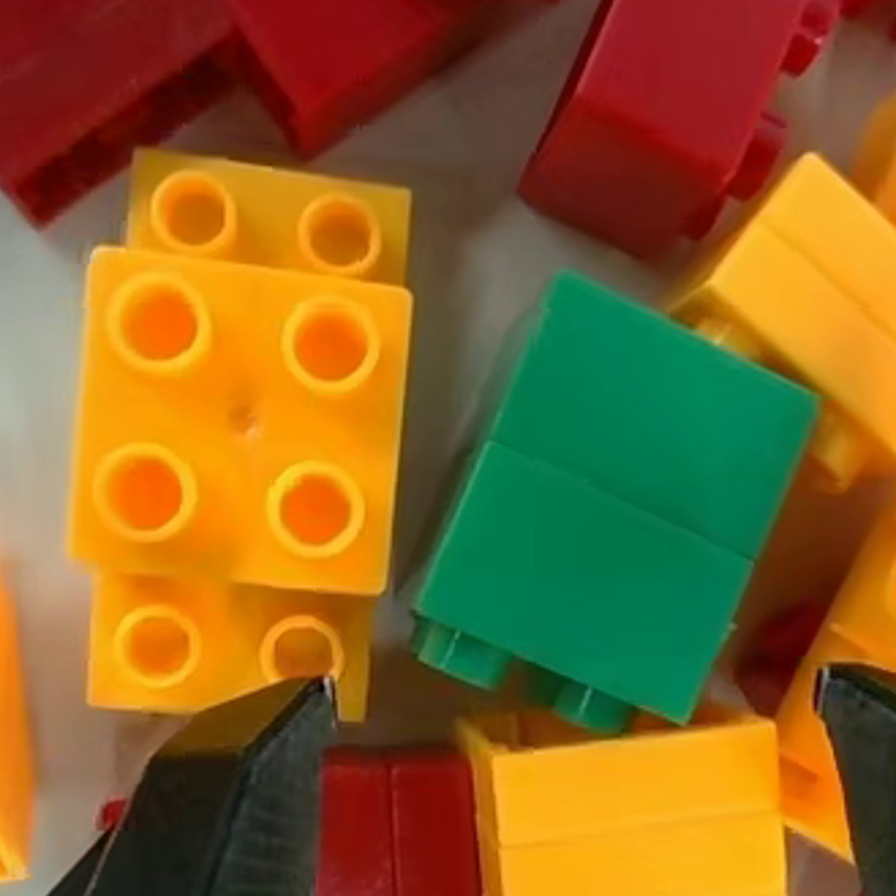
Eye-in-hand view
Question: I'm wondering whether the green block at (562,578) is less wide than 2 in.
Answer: Yes.

